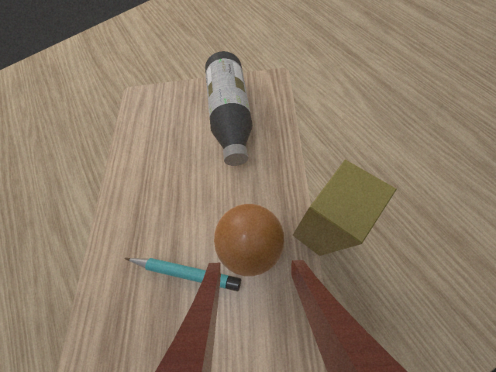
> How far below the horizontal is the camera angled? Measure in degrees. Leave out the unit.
68
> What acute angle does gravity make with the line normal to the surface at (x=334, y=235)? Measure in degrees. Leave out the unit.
90
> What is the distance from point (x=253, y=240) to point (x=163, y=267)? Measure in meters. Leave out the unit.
0.121
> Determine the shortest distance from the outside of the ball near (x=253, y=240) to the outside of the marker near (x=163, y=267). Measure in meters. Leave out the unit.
0.012
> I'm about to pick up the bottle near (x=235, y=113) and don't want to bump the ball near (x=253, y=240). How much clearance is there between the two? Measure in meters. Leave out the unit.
0.062
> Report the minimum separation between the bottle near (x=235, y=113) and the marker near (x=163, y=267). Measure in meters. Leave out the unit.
0.126
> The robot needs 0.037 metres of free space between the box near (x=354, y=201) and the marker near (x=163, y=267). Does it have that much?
yes
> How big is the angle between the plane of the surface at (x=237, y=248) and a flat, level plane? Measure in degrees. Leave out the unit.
24
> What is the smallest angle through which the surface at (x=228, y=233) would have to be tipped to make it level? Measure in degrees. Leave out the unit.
27
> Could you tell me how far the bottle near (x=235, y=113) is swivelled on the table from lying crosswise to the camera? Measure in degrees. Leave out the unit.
82
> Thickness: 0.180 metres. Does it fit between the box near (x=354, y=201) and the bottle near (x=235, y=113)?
no
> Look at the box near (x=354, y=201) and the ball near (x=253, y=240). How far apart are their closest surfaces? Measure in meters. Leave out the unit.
0.012
